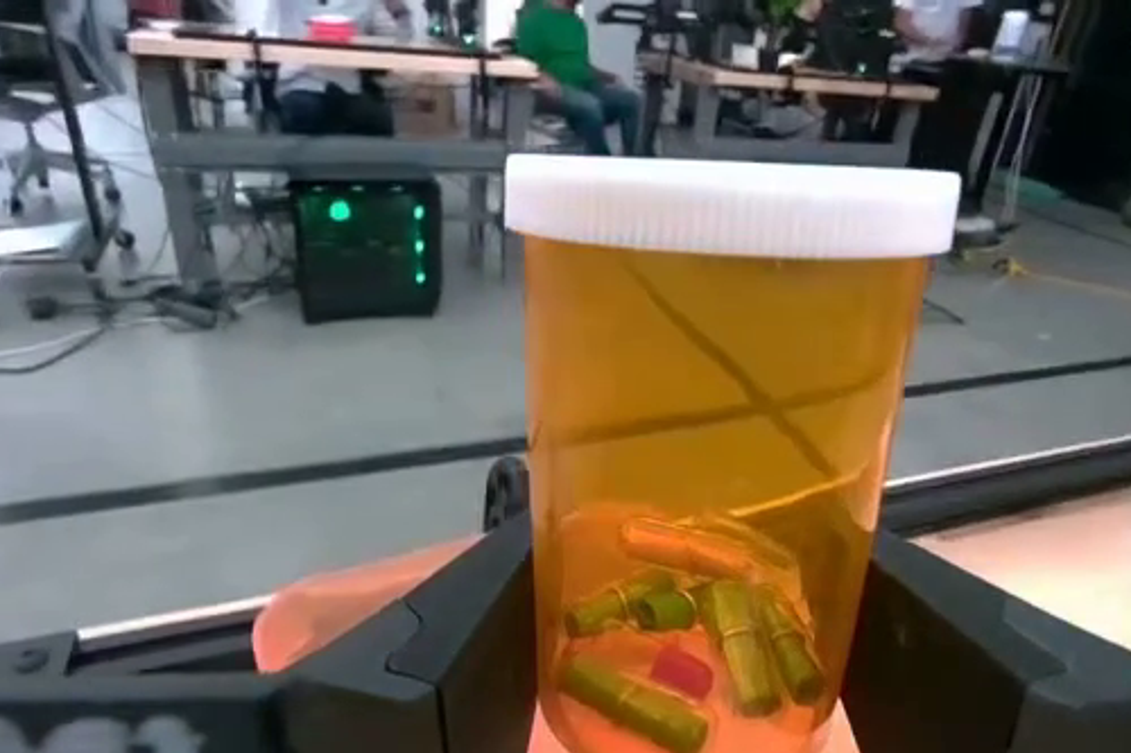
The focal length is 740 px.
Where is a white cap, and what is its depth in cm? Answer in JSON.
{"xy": [663, 204], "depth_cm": 6.6}
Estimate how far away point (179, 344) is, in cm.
243.4
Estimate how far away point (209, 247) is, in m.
2.838
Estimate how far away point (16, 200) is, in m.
3.028
